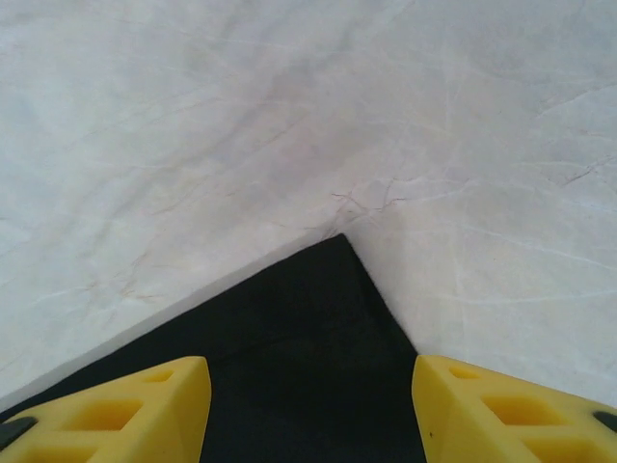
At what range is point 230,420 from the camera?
145mm

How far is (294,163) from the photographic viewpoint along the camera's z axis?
0.466 feet

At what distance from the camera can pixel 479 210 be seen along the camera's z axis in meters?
0.133

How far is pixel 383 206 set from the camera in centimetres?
13.7

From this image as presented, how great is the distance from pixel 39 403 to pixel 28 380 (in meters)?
0.011

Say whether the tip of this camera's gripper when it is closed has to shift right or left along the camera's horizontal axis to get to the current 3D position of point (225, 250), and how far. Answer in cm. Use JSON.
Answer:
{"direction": "left", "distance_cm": 3.2}

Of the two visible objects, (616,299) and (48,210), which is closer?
(616,299)

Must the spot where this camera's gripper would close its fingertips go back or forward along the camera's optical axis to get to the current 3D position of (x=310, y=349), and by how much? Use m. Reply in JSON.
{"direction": "forward", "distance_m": 0.048}

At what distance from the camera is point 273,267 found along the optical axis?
0.469 ft

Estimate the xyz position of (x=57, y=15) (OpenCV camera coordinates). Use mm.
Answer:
(-103, -91, 157)

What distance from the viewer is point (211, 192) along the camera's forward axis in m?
0.147

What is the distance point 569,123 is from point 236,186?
120mm

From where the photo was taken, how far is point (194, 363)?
3.35 inches

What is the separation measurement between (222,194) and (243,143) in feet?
0.070

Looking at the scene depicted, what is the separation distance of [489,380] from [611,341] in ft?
0.280

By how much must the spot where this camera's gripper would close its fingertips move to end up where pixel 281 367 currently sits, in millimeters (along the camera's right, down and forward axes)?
(-10, 15, 49)

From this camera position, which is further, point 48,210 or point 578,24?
point 48,210

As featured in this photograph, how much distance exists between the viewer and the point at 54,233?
0.156m

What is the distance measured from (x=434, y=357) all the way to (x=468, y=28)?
116 mm

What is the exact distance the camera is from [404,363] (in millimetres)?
136

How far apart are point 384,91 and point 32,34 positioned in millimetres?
149

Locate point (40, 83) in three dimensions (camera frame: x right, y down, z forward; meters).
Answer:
(-0.111, -0.063, 0.158)

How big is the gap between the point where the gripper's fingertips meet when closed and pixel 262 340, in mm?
54

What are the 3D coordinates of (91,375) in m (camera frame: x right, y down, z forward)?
(-0.087, 0.058, 0.153)
